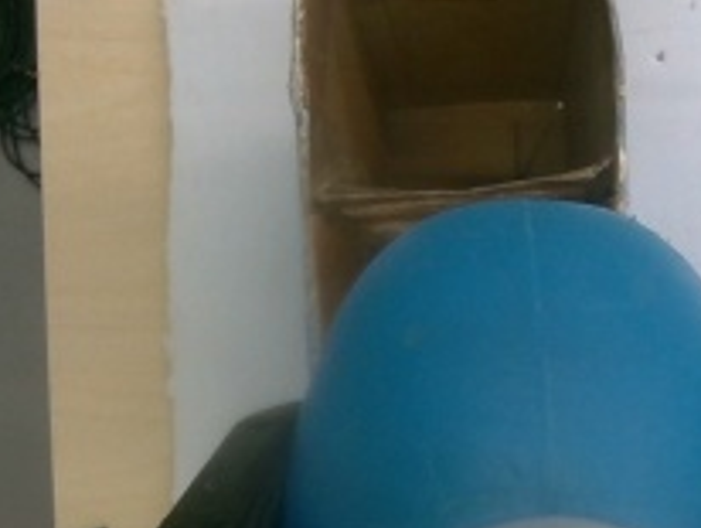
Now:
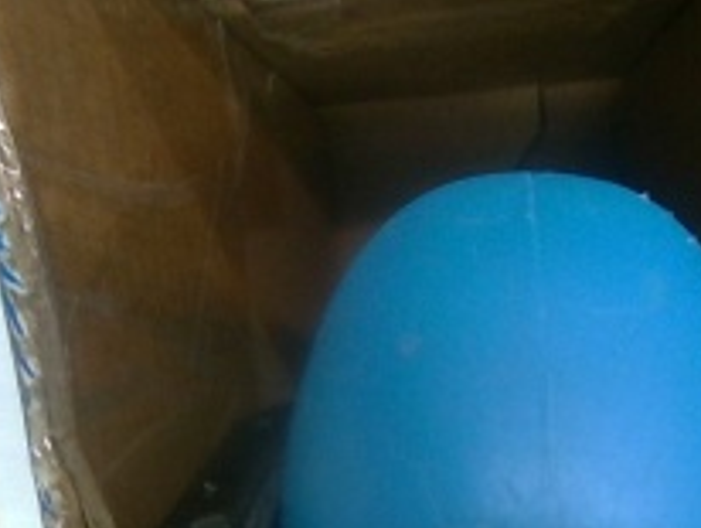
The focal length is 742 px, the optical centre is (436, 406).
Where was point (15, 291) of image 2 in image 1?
[313, 347]
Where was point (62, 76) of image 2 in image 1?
[327, 278]
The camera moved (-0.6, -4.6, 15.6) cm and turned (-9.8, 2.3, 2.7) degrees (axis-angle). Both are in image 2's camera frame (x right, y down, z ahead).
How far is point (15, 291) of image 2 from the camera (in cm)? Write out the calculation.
Same point in image 1: (313, 347)
Lens distortion: small
Corrected for the turn = (313, 347) rotated by (9.8, -2.3, -2.7) degrees = (272, 222)
Shift in x = 272 − 15 = 257 px
Pixels from centre = 272 − 436 = -164 px
Depth = (focal length × move right − pixels from centre × move ahead) ÷ shift = (742 × (-0.6) − (-164) × 15.6) ÷ 257 = (-445.2 − (-2558.4)) ÷ 257 = 2113.2 ÷ 257 = 8.2 cm
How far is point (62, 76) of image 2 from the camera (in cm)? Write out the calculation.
Same point in image 1: (327, 278)
Lens distortion: small
Corrected for the turn = (327, 278) rotated by (9.8, -2.3, -2.7) degrees = (281, 147)
Shift in x = 281 − 62 = 219 px
Pixels from centre = 281 − 436 = -155 px
Depth = (focal length × move right − pixels from centre × move ahead) ÷ shift = (742 × (-0.6) − (-155) × 15.6) ÷ 219 = (-445.2 − (-2418)) ÷ 219 = 1972.8 ÷ 219 = 9.0 cm
